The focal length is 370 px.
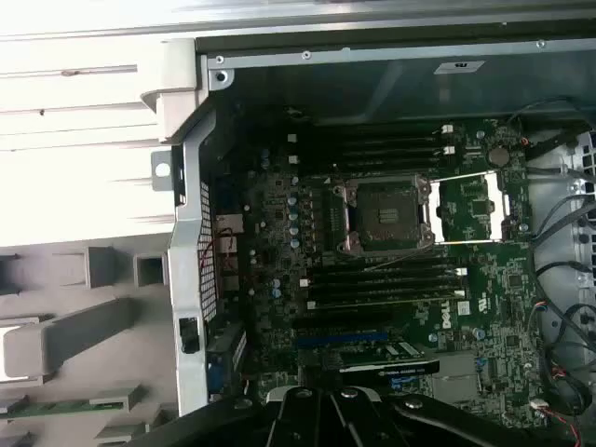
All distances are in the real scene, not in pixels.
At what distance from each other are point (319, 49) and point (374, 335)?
0.842 feet

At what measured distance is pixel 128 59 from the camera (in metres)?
0.377

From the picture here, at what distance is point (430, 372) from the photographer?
0.290 metres

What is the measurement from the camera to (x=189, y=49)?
208 mm

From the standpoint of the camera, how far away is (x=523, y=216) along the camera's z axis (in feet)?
1.196

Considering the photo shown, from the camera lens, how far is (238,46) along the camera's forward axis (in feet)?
0.690

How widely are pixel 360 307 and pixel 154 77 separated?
0.262 m

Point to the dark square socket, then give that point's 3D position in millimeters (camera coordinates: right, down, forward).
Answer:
(386, 215), at (86, -12, 359)

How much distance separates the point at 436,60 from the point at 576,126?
253 millimetres

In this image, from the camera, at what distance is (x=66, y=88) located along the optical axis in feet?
1.230

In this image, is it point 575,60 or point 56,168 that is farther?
point 56,168

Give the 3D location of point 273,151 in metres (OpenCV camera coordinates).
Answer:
(-0.024, -0.075, 0.360)

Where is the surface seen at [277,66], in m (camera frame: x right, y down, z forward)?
(-0.012, -0.094, 0.213)

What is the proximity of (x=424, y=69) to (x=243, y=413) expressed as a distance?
9.70 inches

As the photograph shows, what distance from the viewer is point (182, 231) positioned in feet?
0.699

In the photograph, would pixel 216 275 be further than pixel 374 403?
Yes

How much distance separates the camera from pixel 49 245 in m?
0.363

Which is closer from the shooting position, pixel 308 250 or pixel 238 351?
pixel 238 351
